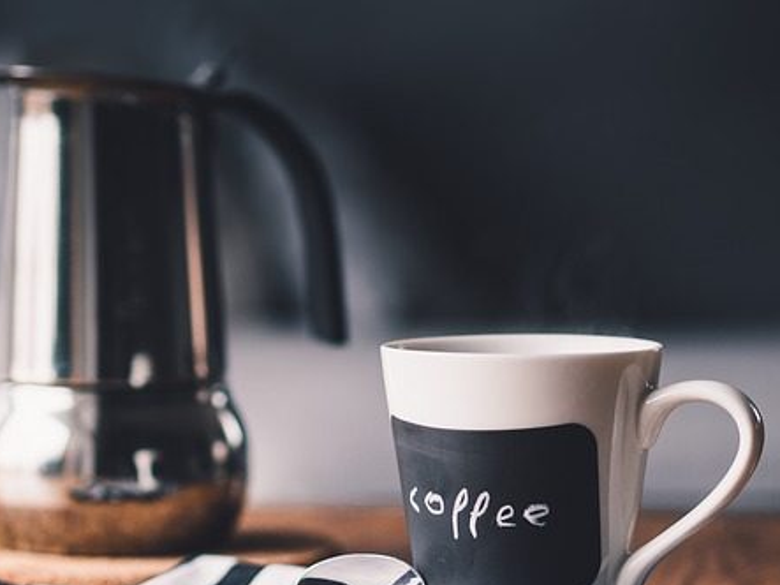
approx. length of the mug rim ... 9.6 cm.
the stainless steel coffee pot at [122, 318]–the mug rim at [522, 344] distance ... 18.1 cm.
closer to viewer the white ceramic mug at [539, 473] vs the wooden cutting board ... The white ceramic mug.
